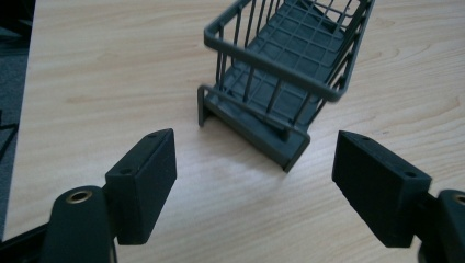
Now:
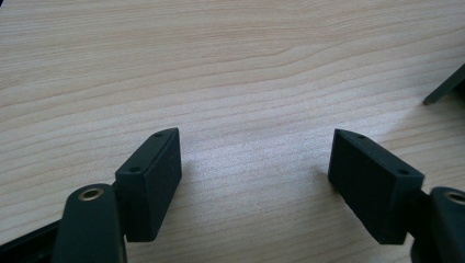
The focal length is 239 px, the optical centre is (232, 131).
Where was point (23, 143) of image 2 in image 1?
hidden
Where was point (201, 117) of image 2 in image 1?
[192, 207]
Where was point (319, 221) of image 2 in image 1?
out of view
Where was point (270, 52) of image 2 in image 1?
[233, 151]
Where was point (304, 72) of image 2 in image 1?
[256, 167]
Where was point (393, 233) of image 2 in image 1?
on the gripper
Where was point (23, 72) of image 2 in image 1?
[55, 180]
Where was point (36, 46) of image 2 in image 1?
[60, 155]
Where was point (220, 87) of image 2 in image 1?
[203, 182]
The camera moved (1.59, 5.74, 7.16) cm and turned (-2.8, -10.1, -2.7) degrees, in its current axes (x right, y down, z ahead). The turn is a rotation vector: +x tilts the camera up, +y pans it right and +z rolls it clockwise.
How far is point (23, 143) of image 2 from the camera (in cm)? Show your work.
Same point in image 1: hidden, so can't triangulate
Depth by eye ≈ 11.6 cm
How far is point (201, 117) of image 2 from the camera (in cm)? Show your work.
Same point in image 1: (192, 207)
Lens distortion: small
Without the rotation = (192, 207) rotated by (2.8, 10.1, 2.7) degrees = (232, 192)
Disparity in y = 192 - 117 = 75 px
Pixels from centre = 192 - 131 = 61 px
Depth = (focal length · move down - pixels from centre · move ahead) / disparity = (239 · 5.74 - 61 · 7.16) / 75 = (1371.86 - 436.76) / 75 = 935.1 / 75 = 12.5 cm
